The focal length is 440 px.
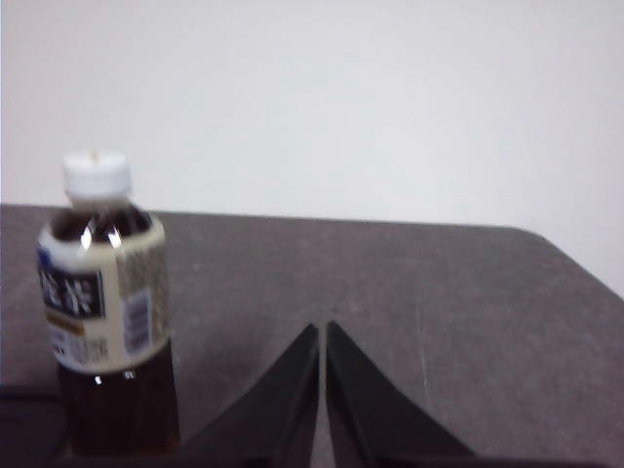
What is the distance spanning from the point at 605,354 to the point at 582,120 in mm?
391

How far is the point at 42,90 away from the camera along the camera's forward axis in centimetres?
64.2

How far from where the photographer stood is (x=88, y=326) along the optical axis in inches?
8.63

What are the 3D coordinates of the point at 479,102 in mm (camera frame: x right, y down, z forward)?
(240, -196, 665)

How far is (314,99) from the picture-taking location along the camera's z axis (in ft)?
2.161

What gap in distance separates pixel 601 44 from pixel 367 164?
0.374 m

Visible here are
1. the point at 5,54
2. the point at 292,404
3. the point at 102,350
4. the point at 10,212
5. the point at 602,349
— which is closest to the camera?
the point at 292,404

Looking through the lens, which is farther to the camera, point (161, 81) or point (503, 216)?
point (503, 216)

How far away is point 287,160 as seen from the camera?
0.696 m

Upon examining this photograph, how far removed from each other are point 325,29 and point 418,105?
0.576 feet

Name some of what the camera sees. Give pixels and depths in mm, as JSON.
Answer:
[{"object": "dark bottle", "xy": [107, 313], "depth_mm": 219}]

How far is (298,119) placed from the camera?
67.0cm

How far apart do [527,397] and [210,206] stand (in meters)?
0.530

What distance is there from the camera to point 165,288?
0.808ft

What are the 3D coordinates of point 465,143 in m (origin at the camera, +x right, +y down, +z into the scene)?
(0.228, -0.139, 0.689)

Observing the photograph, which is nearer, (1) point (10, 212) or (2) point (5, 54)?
(2) point (5, 54)

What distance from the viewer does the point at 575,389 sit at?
1.293 ft

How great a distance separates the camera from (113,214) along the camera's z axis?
0.716 ft
